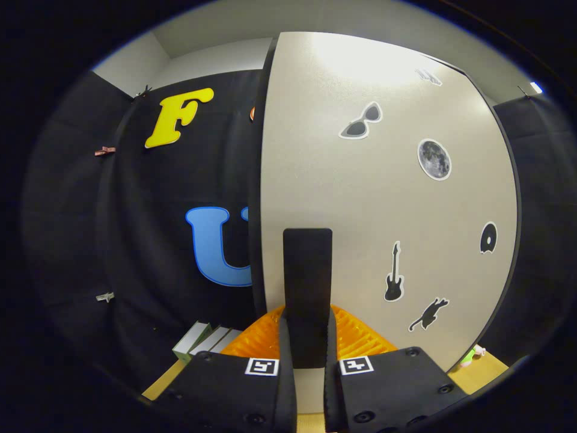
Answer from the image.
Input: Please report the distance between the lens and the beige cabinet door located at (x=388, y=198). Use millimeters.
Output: About 142 millimeters.
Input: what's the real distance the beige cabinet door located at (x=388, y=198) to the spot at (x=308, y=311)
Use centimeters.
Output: The distance is about 11.4 centimeters.
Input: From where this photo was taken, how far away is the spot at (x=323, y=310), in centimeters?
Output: 11.0 centimeters.
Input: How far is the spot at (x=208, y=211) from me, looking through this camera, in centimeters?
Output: It's about 54.8 centimeters away.
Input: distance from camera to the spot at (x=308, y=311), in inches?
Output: Roughly 4.4 inches from the viewpoint.
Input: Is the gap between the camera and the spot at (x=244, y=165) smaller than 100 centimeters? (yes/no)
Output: yes
